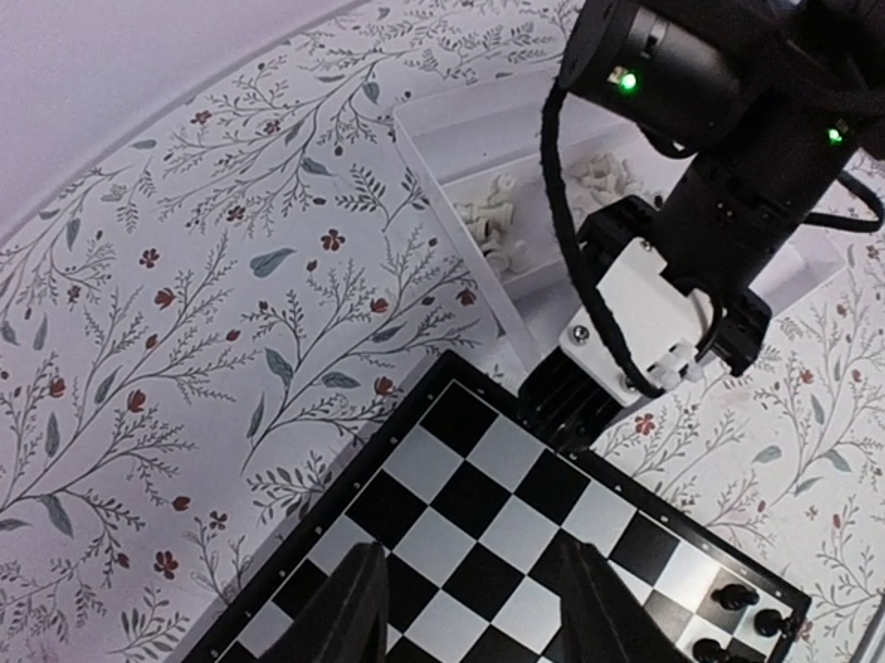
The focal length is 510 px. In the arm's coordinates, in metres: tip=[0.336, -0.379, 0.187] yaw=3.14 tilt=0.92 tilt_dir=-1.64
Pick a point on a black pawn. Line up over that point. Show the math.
Black pawn: pixel (735, 598)
Where the gripper would land: (447, 555)
Error right in the picture ~ 0.160 m
Error up in the picture ~ -0.038 m
Picture right, in the arm's axes = (cos(yaw), sin(yaw)) = (cos(3.14), sin(3.14)) = (-1.000, 0.002)
Picture up, in the arm's axes = (-sin(yaw), cos(yaw)) = (-0.002, -1.000)
Move = error right * picture right + error up * picture up = 0.160 * (-1.000, 0.002) + (-0.038) * (-0.002, -1.000) = (-0.160, 0.038) m
New position = tip + move = (0.336, -0.379) + (-0.160, 0.038) = (0.176, -0.341) m
Distance to move = sqrt((-0.160)**2 + 0.038**2) = 0.164 m
Lined up before moving (within 0.02 m)? 0.164 >= 0.02, so no
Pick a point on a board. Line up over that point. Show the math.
Board: pixel (469, 505)
Where the gripper would land: (447, 555)
Error right in the picture ~ 0.011 m
Error up in the picture ~ 0.027 m
Picture right, in the arm's axes = (cos(yaw), sin(yaw)) = (cos(3.14), sin(3.14)) = (-1.000, 0.002)
Picture up, in the arm's axes = (-sin(yaw), cos(yaw)) = (-0.002, -1.000)
Move = error right * picture right + error up * picture up = 0.011 * (-1.000, 0.002) + 0.027 * (-0.002, -1.000) = (-0.011, -0.027) m
New position = tip + move = (0.336, -0.379) + (-0.011, -0.027) = (0.325, -0.406) m
Distance to move = sqrt((-0.011)**2 + (-0.027)**2) = 0.029 m
Lined up before moving (within 0.02 m)? 0.029 >= 0.02, so no
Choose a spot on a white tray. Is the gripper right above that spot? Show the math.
White tray: pixel (472, 135)
Where the gripper would land: (447, 555)
Error right in the picture ~ 0.014 m
Error up in the picture ~ 0.299 m
Picture right, in the arm's axes = (cos(yaw), sin(yaw)) = (cos(3.14), sin(3.14)) = (-1.000, 0.002)
Picture up, in the arm's axes = (-sin(yaw), cos(yaw)) = (-0.002, -1.000)
Move = error right * picture right + error up * picture up = 0.014 * (-1.000, 0.002) + 0.299 * (-0.002, -1.000) = (-0.015, -0.299) m
New position = tip + move = (0.336, -0.379) + (-0.015, -0.299) = (0.321, -0.678) m
Distance to move = sqrt((-0.015)**2 + (-0.299)**2) = 0.299 m
Lined up (within 0.02 m)? 0.299 >= 0.02, so no
